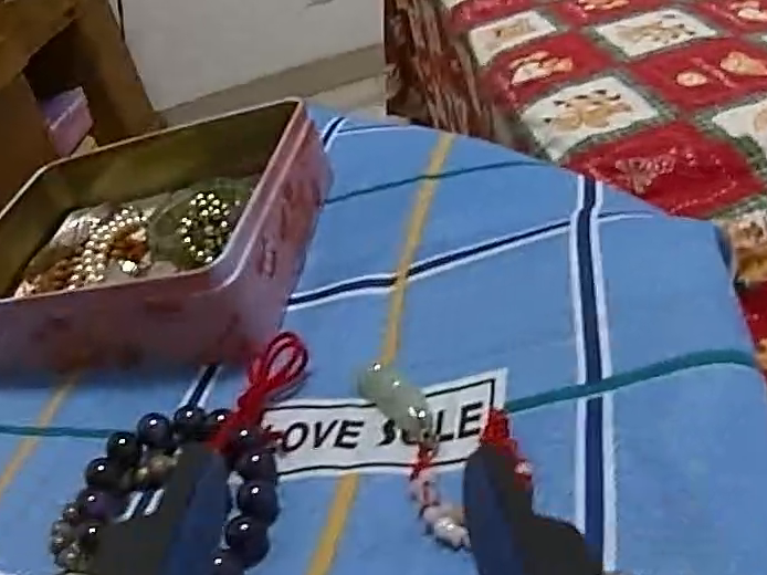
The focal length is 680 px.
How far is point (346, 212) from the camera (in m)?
0.342
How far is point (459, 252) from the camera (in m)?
0.274
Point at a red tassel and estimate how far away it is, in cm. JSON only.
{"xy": [284, 362], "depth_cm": 26.5}
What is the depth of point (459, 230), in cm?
28.7
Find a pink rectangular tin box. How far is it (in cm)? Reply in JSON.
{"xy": [222, 311], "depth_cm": 26.6}
